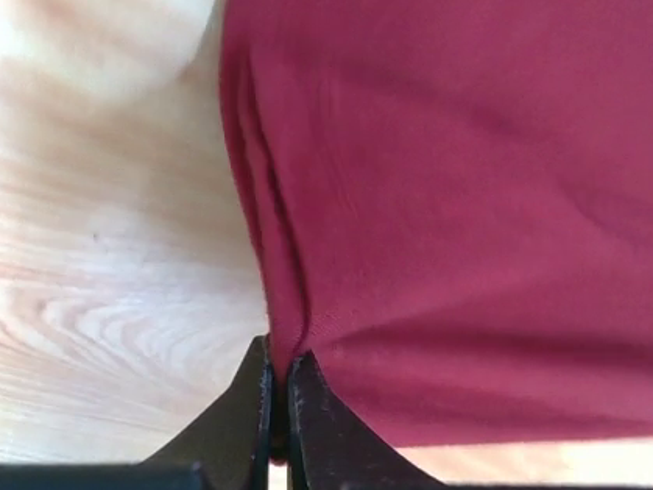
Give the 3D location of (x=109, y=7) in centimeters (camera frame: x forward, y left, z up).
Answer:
(15.4, 5.6, 6.1)

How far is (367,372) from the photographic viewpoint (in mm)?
229

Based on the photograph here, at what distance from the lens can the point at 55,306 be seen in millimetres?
178

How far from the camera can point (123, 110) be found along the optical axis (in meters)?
0.166

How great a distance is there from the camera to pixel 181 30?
0.164 meters

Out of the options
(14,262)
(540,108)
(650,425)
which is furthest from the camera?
(650,425)

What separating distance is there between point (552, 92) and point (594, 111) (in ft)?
0.071

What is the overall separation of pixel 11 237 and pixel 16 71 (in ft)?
0.150

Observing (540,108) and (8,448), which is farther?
(540,108)

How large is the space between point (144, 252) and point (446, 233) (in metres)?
0.104

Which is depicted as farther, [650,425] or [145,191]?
[650,425]

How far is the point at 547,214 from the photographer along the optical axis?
0.767 ft

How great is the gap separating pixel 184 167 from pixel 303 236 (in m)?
0.044

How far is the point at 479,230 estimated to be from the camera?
8.78 inches

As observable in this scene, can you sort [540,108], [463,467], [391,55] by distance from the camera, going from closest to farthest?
[391,55] → [540,108] → [463,467]

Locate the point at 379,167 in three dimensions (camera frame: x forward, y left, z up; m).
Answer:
(0.200, -0.017, 0.025)

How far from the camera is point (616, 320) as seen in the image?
0.278 metres

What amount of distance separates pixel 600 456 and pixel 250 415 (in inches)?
12.71

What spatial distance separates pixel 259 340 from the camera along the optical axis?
0.143 m

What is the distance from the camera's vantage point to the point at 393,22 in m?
0.184

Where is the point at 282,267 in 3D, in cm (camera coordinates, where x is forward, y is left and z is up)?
(19.8, 1.4, -0.7)

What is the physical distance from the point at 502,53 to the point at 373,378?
12.2 cm

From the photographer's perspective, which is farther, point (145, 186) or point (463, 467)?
point (463, 467)
